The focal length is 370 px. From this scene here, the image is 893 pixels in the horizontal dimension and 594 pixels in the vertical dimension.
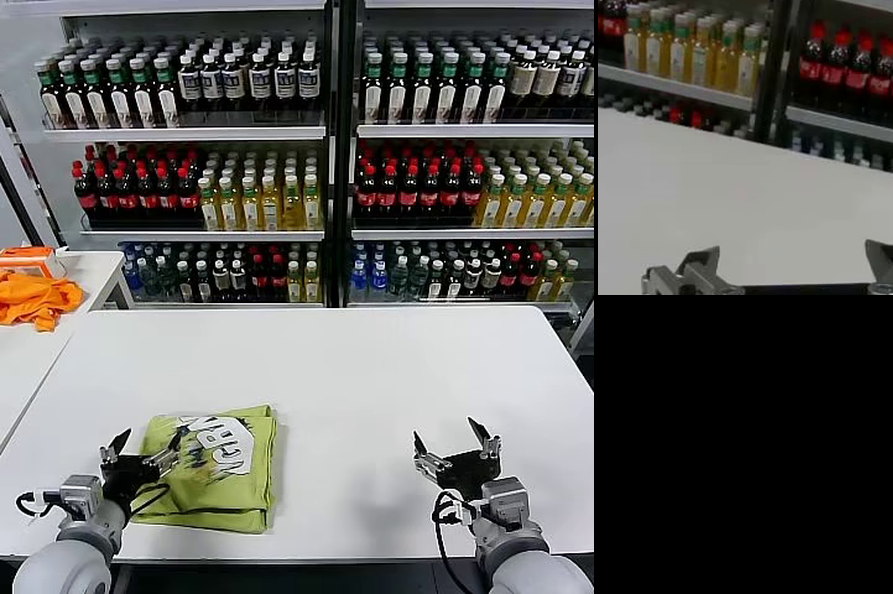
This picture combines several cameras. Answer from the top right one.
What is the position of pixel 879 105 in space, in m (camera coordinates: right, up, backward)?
(0.409, 0.128, -1.091)

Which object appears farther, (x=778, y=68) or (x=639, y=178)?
(x=778, y=68)

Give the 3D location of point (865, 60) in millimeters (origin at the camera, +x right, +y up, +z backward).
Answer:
(355, 255, -1061)

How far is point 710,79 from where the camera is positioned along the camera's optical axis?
118.4 cm

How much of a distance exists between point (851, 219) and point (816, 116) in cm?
65.6

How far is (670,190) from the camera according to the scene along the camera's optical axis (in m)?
0.480

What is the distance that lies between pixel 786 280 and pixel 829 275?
0.050m

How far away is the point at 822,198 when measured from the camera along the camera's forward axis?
0.516m

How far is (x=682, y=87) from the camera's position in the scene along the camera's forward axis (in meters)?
1.172

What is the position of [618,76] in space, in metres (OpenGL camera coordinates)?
(-0.392, 0.218, -1.214)

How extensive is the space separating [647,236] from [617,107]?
102.6cm

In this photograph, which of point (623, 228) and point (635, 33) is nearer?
point (623, 228)

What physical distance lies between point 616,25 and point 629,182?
850mm

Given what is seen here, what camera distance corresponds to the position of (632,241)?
384 mm

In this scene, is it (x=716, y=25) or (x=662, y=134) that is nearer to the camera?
(x=662, y=134)

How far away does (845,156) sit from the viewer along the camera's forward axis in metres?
1.249

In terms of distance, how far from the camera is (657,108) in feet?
4.513

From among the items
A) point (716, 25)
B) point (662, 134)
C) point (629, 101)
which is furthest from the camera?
point (629, 101)

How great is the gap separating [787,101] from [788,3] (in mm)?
283

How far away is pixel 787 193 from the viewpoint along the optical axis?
515mm

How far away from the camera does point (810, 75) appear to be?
3.606ft

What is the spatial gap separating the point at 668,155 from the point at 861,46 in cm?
73.3

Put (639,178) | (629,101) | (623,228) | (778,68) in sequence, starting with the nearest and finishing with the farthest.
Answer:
(623,228), (639,178), (778,68), (629,101)
